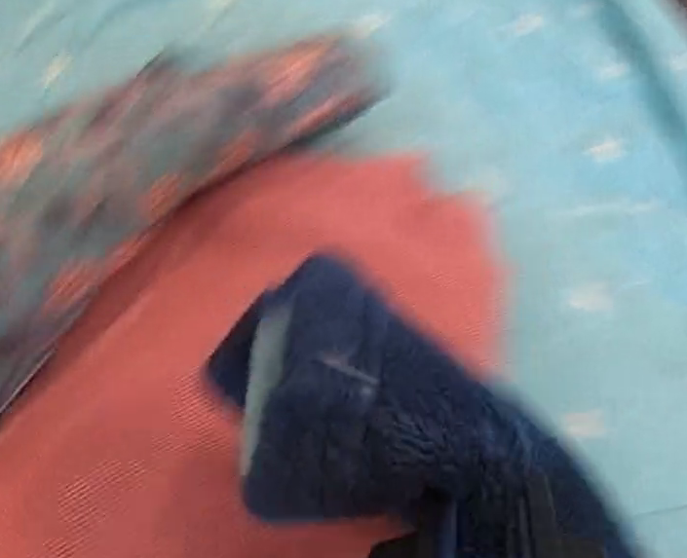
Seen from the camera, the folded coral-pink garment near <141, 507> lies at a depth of 7 inches.
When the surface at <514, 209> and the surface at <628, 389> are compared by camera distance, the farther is the surface at <514, 209>.
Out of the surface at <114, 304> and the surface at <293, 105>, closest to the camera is the surface at <114, 304>.
